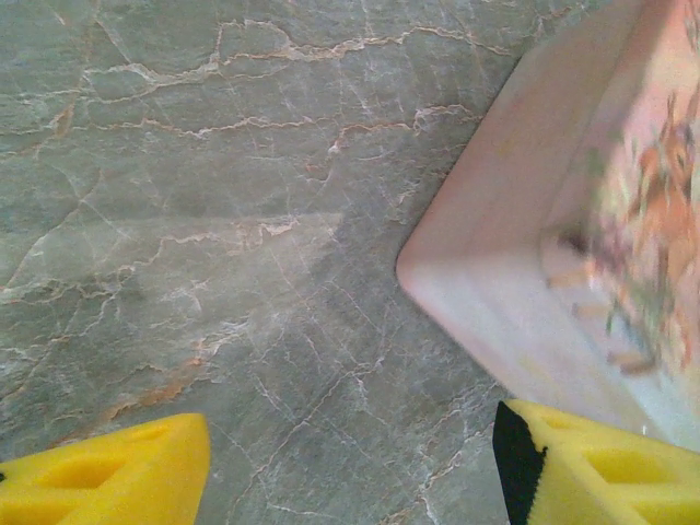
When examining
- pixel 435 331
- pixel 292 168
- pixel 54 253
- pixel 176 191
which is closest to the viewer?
pixel 54 253

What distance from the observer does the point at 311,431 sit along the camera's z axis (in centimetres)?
16.3

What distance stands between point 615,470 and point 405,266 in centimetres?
11.8

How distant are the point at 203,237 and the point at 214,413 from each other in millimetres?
61

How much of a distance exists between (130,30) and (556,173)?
0.496ft

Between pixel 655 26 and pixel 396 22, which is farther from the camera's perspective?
pixel 396 22

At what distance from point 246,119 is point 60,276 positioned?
0.082 metres

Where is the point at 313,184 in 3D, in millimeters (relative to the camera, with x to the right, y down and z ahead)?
(-13, -32, 173)

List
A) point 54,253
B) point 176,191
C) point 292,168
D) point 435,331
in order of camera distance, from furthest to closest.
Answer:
point 435,331, point 292,168, point 176,191, point 54,253

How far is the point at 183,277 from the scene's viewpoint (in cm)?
14.6

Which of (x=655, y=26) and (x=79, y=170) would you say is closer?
(x=79, y=170)

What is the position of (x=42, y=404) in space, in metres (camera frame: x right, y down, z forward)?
(-0.087, 0.041, 0.123)

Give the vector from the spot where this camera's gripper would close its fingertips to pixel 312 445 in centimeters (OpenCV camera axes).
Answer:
(-1.4, 3.5, 7.0)

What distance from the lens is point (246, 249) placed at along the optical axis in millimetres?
158

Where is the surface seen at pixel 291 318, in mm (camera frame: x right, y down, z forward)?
(-20, 21, 164)

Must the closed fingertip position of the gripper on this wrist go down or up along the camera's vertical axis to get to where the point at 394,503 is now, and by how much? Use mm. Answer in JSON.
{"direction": "down", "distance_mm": 66}

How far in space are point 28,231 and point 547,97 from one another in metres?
0.204

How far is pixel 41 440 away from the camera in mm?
122

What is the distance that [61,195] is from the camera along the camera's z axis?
12.8 centimetres

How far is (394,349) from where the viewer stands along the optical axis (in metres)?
0.186

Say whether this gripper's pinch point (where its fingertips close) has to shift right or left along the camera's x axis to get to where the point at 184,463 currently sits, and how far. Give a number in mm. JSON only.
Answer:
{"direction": "left", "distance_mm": 32}

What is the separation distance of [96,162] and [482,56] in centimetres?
19.9

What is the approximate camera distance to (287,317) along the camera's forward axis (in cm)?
16.3

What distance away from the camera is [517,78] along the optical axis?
0.226m

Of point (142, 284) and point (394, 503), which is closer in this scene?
point (142, 284)

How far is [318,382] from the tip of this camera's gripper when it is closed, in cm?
7.5

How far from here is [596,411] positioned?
0.534ft
